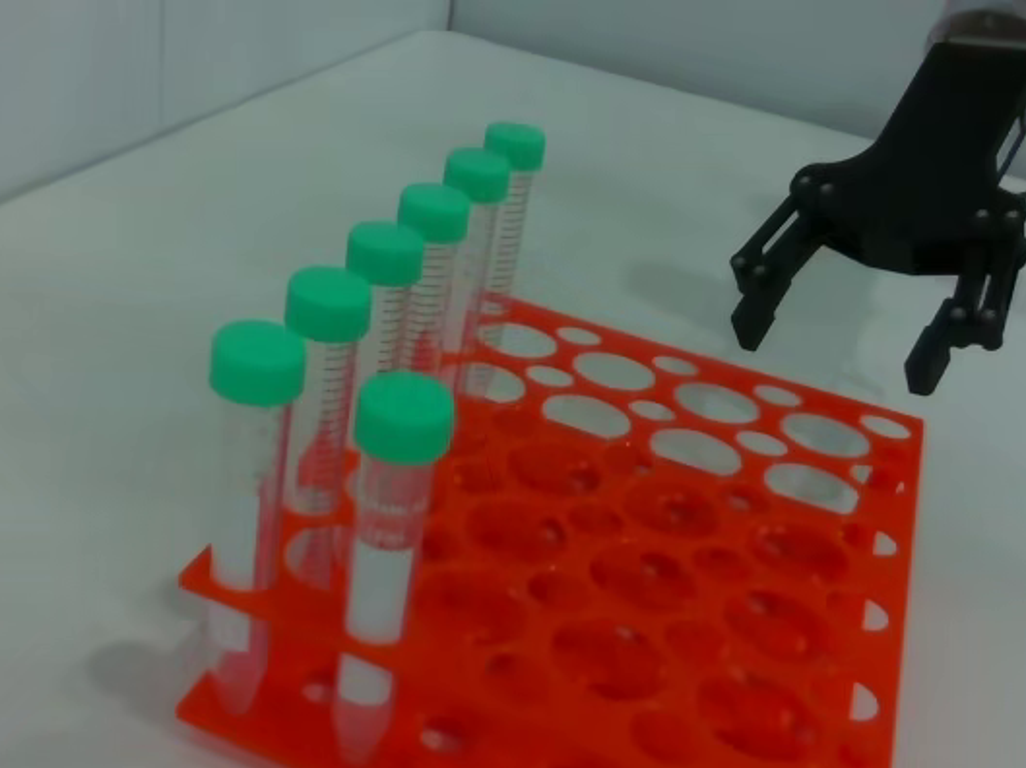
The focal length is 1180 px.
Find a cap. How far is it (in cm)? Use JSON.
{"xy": [256, 353], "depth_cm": 25.3}
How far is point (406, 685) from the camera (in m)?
0.30
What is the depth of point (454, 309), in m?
0.39
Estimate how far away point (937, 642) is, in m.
0.40
